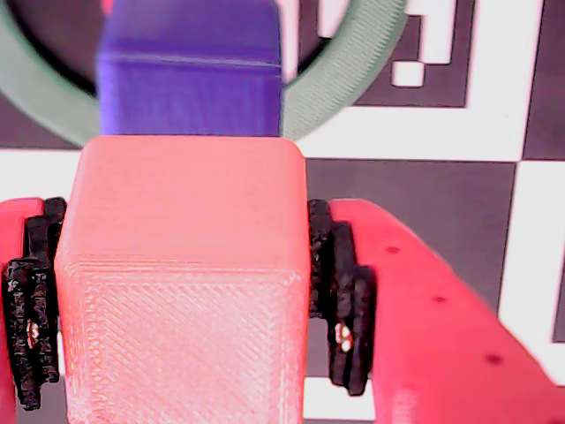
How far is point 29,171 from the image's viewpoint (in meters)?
0.125

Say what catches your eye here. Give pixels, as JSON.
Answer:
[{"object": "orange cube", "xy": [185, 274]}, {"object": "blue cube", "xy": [191, 80]}, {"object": "green circle", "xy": [354, 75]}]

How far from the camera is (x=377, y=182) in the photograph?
12.6cm

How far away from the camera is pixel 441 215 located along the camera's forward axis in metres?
0.129
